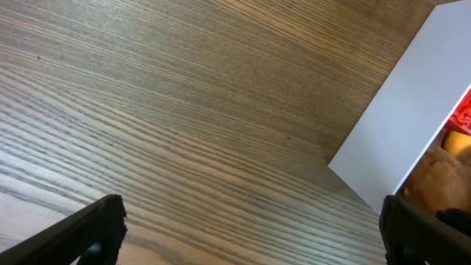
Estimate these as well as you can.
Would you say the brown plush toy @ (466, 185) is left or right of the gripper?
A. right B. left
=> A
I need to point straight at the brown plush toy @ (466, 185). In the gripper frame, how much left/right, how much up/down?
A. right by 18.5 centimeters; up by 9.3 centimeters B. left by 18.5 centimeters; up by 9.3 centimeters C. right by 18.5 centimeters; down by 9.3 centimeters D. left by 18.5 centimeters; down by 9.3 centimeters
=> C
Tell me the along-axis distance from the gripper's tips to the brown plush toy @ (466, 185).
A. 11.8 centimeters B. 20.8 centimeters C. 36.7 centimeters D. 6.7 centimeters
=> A
